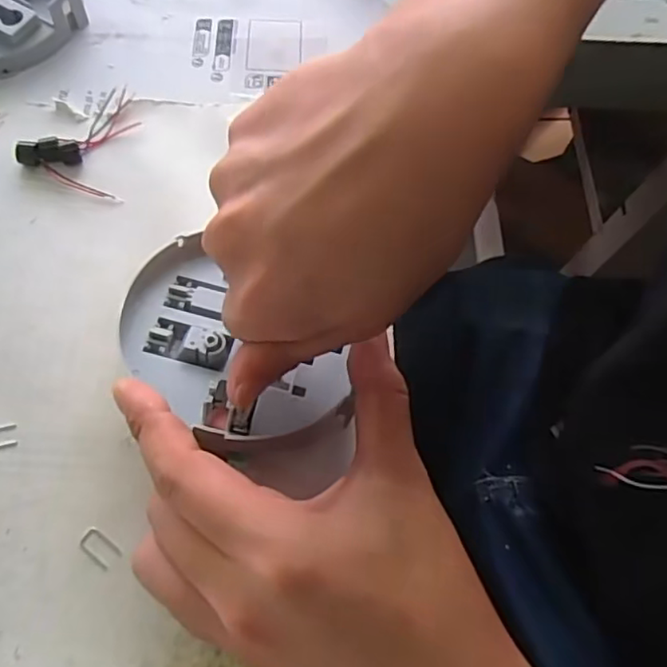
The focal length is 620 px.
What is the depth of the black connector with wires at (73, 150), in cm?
32.8
